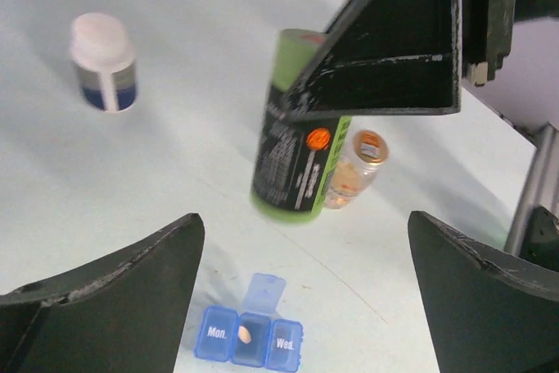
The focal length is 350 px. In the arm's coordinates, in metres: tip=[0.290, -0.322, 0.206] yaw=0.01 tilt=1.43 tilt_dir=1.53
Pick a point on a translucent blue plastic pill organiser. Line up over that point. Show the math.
Translucent blue plastic pill organiser: at (247, 339)
Where the gripper would land: (232, 309)
Error right in the picture: about 0.014 m
Error up in the picture: about -0.025 m
Picture right, in the arm's axes = (cos(yaw), sin(yaw)) = (cos(0.01), sin(0.01)) = (1.000, 0.010)
Picture up, in the arm's axes = (-sin(yaw), cos(yaw)) = (-0.010, 1.000)
Move = error right * picture right + error up * picture up = 0.014 * (1.000, 0.010) + (-0.025) * (-0.010, 1.000) = (0.014, -0.025) m
Target = tip + move = (0.290, -0.322) + (0.014, -0.025) = (0.304, -0.347) m
Length of the move = sqrt(0.014^2 + (-0.025)^2) = 0.029 m
Already lined up (within 0.02 m)? 0.029 >= 0.02, so no
